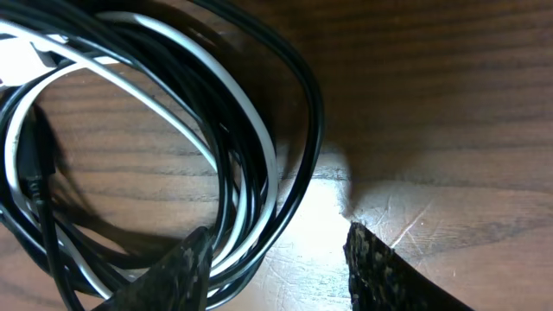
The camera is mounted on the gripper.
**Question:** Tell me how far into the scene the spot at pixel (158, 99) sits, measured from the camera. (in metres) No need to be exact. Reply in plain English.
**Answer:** The spot at pixel (158, 99) is at a depth of 0.10 m.

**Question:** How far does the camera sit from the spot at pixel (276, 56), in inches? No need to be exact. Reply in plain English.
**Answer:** The camera sees the spot at pixel (276, 56) at a depth of 3 in.

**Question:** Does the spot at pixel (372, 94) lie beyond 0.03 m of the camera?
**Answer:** Yes

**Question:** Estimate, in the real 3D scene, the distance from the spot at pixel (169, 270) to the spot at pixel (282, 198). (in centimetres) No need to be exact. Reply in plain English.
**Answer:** Between the spot at pixel (169, 270) and the spot at pixel (282, 198), the distance is 5 cm.

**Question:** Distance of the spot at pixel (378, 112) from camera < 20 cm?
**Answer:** Yes

